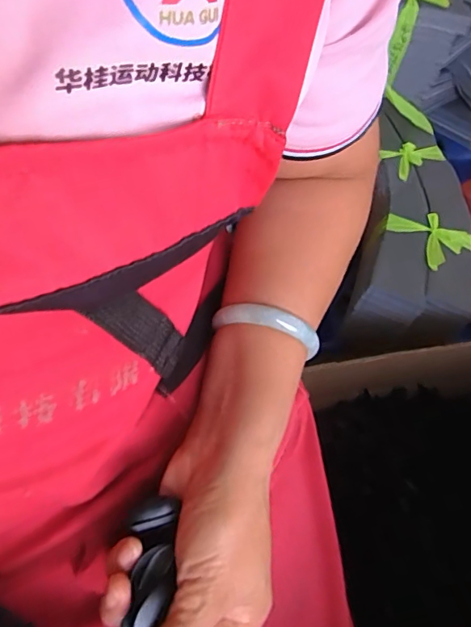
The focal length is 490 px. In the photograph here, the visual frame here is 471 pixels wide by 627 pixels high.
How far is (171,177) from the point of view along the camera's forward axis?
0.18m

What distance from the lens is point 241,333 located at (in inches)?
11.53

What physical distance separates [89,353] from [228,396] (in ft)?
0.28

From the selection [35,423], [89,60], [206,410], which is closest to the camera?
[89,60]

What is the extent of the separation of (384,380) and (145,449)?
24.52 inches

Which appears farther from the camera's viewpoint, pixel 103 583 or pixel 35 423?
pixel 103 583

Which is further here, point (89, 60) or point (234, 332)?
point (234, 332)

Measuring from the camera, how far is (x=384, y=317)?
921mm

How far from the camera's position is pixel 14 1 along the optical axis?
0.13 metres

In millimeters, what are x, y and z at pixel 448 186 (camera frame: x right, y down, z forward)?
(443, -268, 989)

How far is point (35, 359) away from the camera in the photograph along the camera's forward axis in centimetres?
21.7

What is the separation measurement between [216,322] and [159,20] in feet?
0.63

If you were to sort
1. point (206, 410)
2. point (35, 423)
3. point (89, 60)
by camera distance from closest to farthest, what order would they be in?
point (89, 60) → point (35, 423) → point (206, 410)

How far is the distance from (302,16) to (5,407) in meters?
0.20

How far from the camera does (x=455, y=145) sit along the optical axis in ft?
4.36

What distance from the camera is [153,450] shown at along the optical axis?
294 mm

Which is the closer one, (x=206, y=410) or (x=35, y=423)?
(x=35, y=423)

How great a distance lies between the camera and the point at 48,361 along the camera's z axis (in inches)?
8.70

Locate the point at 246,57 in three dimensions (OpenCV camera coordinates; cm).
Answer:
(0.4, -8.9, 16.2)

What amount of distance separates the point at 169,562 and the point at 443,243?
0.84 meters

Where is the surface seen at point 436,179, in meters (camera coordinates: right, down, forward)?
(0.422, -0.286, 0.998)

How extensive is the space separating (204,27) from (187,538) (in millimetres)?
219

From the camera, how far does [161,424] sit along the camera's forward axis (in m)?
0.29
